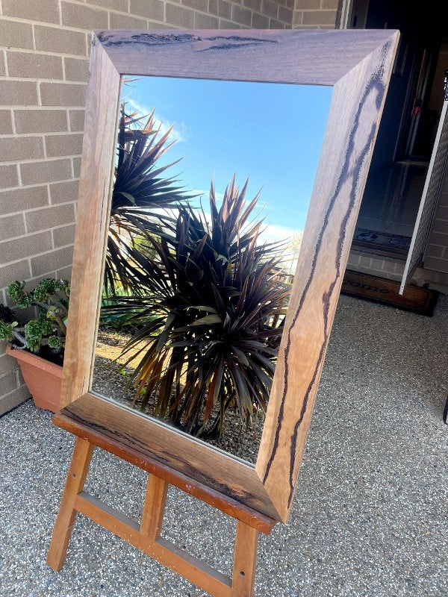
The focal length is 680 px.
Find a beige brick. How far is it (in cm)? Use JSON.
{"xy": [33, 66], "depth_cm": 190.9}
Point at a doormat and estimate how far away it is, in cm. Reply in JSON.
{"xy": [389, 292], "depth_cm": 334.2}
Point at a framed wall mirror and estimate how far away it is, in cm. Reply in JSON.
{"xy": [218, 243], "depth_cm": 131.6}
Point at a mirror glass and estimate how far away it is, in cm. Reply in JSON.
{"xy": [205, 248], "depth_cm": 133.7}
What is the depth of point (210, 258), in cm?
133.0
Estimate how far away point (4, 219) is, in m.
1.95
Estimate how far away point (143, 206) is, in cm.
139.4
